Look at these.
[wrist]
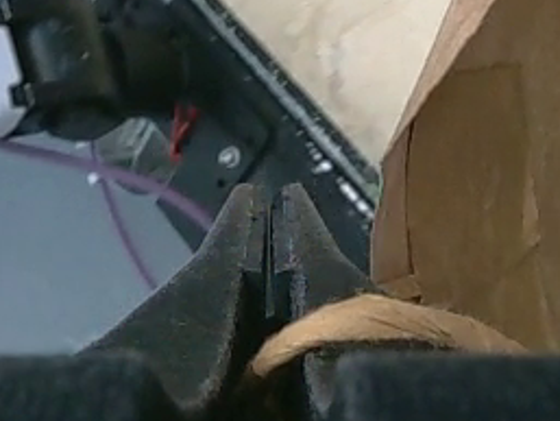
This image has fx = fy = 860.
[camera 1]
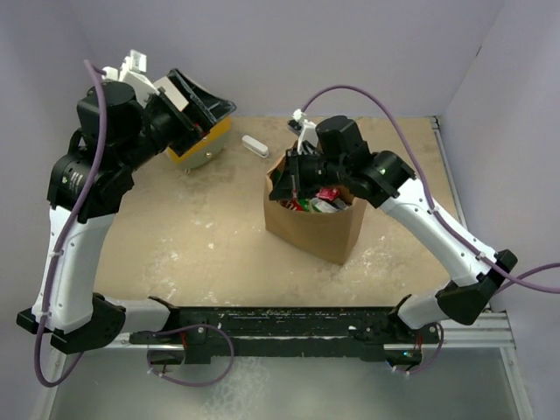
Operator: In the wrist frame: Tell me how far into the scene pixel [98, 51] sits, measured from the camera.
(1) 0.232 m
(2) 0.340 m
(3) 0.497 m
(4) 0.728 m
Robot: (3) 0.497 m
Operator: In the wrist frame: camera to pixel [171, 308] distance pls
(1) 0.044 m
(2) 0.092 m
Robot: (2) 0.092 m
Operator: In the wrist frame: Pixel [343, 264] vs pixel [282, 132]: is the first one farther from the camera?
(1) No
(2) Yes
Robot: (1) No
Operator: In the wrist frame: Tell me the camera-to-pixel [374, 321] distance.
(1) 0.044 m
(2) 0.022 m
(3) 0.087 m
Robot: (3) 0.087 m
